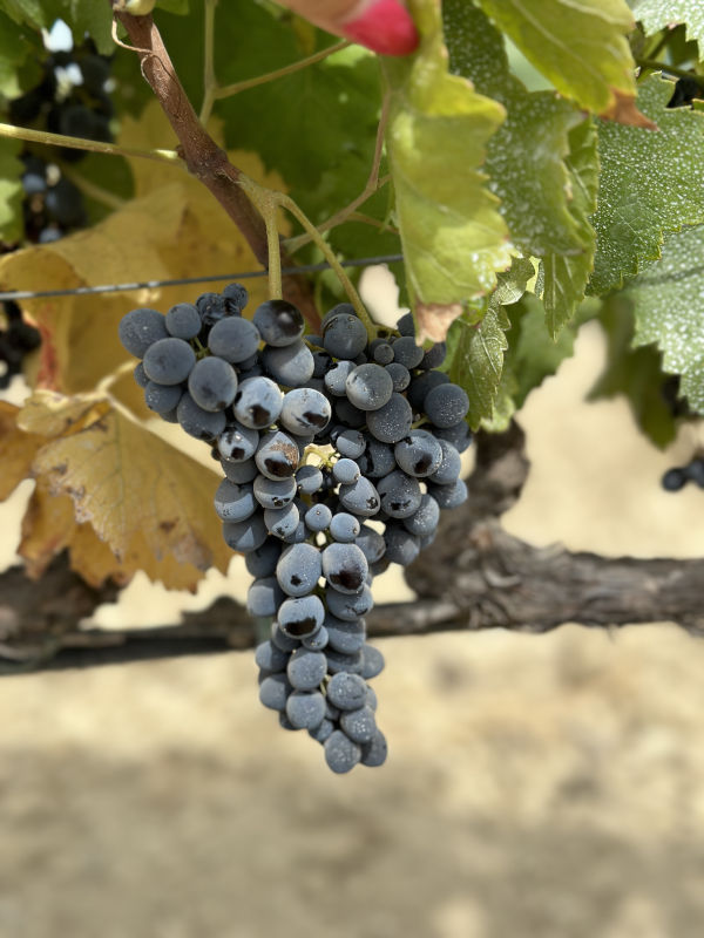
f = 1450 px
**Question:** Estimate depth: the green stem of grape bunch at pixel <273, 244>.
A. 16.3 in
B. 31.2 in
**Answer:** A

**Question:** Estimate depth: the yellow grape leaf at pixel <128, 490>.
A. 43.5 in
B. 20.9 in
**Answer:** B

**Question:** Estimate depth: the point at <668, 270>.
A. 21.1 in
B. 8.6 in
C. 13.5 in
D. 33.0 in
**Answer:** A

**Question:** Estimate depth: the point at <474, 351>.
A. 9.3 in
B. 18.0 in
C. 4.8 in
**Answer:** B

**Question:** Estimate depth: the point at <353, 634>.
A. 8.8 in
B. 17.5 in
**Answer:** B

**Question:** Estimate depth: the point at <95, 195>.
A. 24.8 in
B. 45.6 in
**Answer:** A

